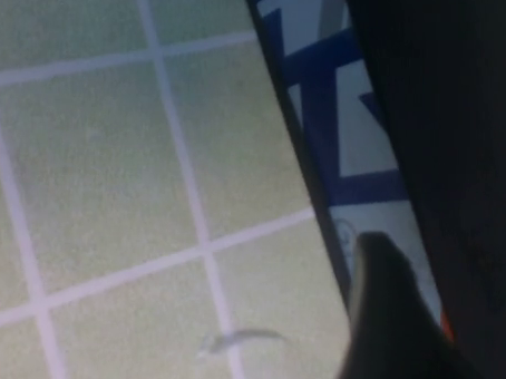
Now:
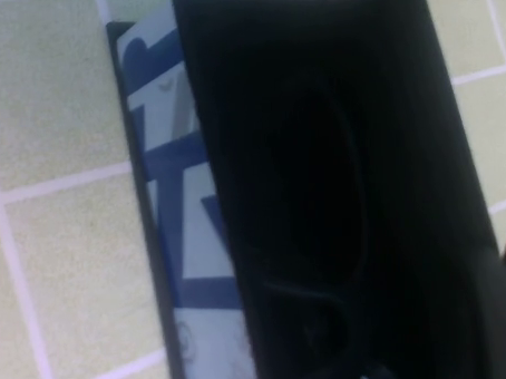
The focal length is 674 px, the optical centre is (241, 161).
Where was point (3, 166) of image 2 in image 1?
[162, 19]
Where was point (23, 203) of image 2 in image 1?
[180, 56]
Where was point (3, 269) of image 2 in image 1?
[163, 117]
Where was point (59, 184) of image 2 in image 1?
[211, 42]
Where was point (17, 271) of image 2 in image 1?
[175, 121]
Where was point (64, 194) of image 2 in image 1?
[215, 52]
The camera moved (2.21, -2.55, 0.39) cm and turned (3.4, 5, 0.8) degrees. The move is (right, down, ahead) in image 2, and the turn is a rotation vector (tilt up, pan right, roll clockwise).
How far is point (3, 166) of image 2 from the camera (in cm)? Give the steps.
Match in image 1: (162, 19)
Lens distortion: small
Without the rotation = (162, 19) rotated by (-3.4, -5, -0.8) degrees = (101, 60)
Disparity in y = 60 - 166 = -106 px
Pixels from centre = 60 - 161 = -101 px
Depth = (focal length * move down - pixels from centre * move ahead) / disparity = (674 * (-2.55) - (-101) * 0.39) / (-106) = (-1718.7 - (-39.39)) / (-106) = -1679.31 / (-106) = 15.8 cm
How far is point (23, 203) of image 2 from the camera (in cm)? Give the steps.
Match in image 1: (180, 56)
Lens distortion: small
Without the rotation = (180, 56) rotated by (-3.4, -5, -0.8) degrees = (120, 97)
Disparity in y = 97 - 203 = -106 px
Pixels from centre = 97 - 161 = -64 px
Depth = (focal length * move down - pixels from centre * move ahead) / disparity = (674 * (-2.55) - (-64) * 0.39) / (-106) = (-1718.7 - (-24.96)) / (-106) = -1693.74 / (-106) = 16.0 cm
